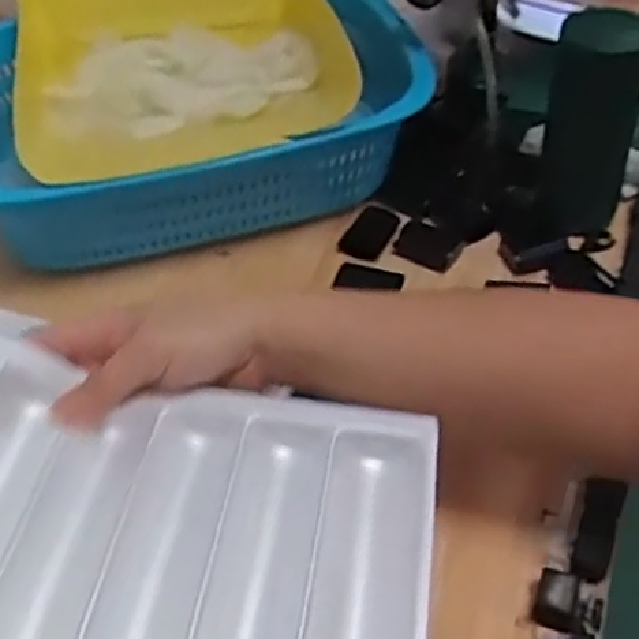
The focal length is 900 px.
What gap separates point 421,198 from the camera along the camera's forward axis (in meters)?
0.73

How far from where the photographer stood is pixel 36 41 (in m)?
0.77

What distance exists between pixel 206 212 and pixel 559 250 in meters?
0.27

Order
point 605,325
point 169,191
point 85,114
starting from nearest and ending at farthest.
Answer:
point 605,325
point 169,191
point 85,114

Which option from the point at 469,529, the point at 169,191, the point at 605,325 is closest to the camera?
the point at 605,325

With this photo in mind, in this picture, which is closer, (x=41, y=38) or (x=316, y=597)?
(x=316, y=597)

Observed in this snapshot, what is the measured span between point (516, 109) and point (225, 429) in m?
0.44

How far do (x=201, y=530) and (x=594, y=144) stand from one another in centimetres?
49.6

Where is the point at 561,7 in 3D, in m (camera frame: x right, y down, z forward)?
(0.252, -0.324, 0.925)

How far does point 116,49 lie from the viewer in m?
0.78

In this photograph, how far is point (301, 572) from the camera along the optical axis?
18.14 inches

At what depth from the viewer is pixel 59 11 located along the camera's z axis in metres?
0.76

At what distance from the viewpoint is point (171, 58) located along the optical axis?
78.4 cm

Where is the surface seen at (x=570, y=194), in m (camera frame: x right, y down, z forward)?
(0.210, -0.105, 0.753)

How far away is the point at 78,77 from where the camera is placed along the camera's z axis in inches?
30.25

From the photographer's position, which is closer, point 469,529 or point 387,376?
point 387,376

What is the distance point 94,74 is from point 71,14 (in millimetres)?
55

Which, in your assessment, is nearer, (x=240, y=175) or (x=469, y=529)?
(x=469, y=529)

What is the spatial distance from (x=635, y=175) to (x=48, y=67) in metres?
0.50

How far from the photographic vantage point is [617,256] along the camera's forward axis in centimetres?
68.8

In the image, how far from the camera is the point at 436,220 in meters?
0.72

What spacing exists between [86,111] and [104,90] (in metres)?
0.02

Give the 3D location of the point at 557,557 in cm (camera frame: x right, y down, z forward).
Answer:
(13.5, 13.5, 51.6)
